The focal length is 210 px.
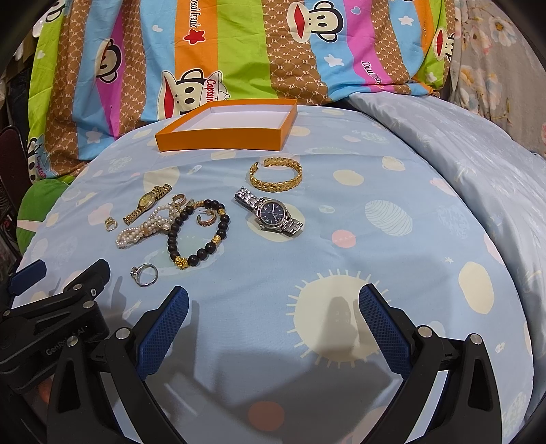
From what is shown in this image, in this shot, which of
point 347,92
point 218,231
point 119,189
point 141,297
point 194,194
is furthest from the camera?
point 347,92

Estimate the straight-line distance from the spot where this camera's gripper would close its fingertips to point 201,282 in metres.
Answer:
0.054

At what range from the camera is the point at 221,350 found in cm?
11.0

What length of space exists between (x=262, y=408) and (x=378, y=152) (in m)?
0.326

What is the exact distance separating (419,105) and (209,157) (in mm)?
583

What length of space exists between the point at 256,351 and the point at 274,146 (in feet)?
0.790

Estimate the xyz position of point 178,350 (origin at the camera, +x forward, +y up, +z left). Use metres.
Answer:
(0.108, -0.076, 0.060)

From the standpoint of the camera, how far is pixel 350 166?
241 mm

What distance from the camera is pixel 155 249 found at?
6.40 inches

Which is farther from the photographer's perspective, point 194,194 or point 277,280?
point 194,194

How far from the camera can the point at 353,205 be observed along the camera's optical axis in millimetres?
190

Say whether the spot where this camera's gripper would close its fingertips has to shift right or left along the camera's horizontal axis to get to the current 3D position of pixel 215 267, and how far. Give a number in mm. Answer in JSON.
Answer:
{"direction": "left", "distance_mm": 44}

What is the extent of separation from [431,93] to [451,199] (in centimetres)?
82.0

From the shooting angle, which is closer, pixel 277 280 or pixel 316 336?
pixel 316 336

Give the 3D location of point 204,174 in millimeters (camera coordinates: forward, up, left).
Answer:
(234, 65, 82)

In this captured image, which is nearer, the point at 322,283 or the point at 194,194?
the point at 322,283

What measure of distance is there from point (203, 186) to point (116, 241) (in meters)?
0.111

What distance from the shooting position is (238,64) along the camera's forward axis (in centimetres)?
46.2

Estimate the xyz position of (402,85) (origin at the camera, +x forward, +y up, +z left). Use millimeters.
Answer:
(510, 505, -448)

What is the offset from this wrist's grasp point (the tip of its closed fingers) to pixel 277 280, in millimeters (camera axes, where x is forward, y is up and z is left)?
(12, 3, -2)

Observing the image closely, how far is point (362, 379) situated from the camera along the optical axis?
3.62 inches

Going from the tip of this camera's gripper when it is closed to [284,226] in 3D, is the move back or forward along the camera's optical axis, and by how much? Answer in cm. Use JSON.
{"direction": "forward", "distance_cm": 3.9}

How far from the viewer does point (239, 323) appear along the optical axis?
0.398 ft

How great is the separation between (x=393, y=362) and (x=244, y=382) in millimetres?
80

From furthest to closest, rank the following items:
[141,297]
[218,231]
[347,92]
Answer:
[347,92]
[218,231]
[141,297]

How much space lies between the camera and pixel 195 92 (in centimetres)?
47.3

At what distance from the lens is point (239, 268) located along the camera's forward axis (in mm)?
148
